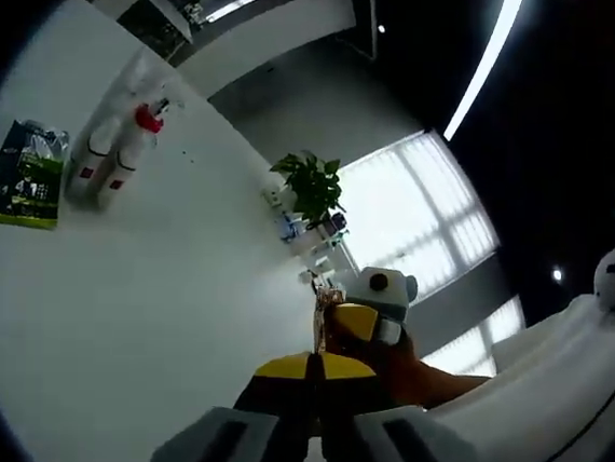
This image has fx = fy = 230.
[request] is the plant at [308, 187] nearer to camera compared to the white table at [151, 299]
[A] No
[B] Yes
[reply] A
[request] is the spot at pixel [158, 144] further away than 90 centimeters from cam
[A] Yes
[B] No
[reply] B
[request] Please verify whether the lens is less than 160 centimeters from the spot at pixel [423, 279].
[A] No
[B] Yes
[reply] A
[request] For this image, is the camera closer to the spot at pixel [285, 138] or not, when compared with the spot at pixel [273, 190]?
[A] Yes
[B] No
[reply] B
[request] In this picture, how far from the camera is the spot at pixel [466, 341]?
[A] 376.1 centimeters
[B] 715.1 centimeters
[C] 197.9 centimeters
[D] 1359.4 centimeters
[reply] C
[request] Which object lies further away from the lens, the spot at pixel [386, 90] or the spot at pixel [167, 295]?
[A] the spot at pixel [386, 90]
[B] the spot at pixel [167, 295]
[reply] A
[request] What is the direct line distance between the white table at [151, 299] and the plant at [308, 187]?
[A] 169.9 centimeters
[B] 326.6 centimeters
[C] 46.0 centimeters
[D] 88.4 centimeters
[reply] D
